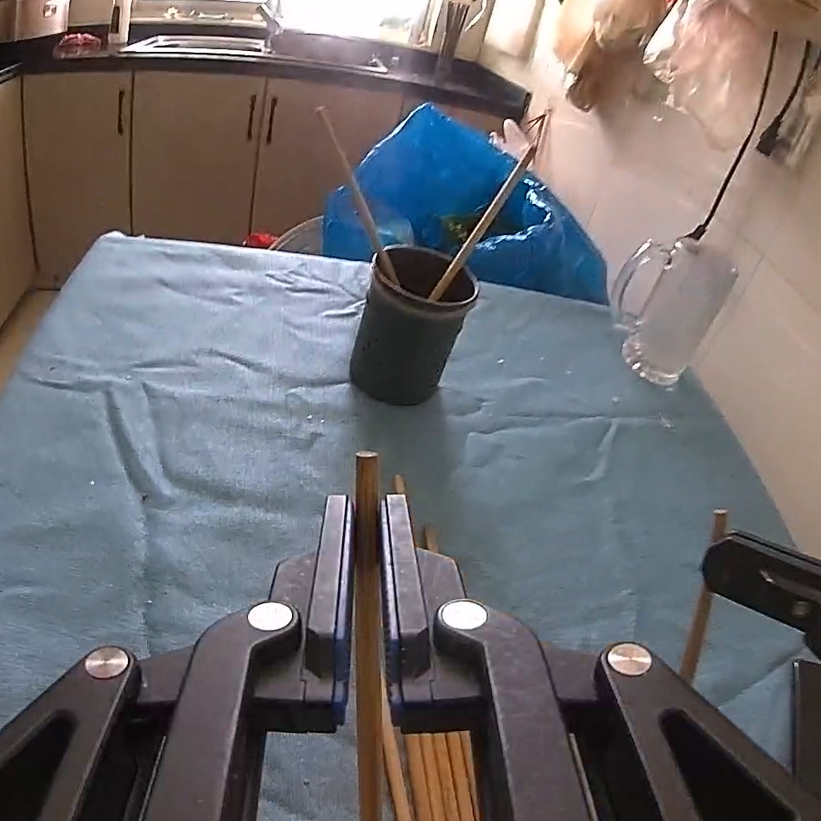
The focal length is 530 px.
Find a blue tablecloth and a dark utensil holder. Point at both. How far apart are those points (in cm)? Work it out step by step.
Blue tablecloth: pixel (218, 436), depth ≈ 35.3 cm
Dark utensil holder: pixel (412, 337), depth ≈ 37.4 cm
Offset across the image ≈ 15.1 cm
Depth offset = 37.4 - 35.3 = 2.1 cm
Distance = √(offset across the image² + depth offset²) = √(15.1² + 2.1²) = 15.2 cm
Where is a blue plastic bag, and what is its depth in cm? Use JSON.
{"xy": [460, 203], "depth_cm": 83.5}
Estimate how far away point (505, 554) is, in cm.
33.0
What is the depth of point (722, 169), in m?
0.63
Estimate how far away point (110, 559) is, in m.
0.27
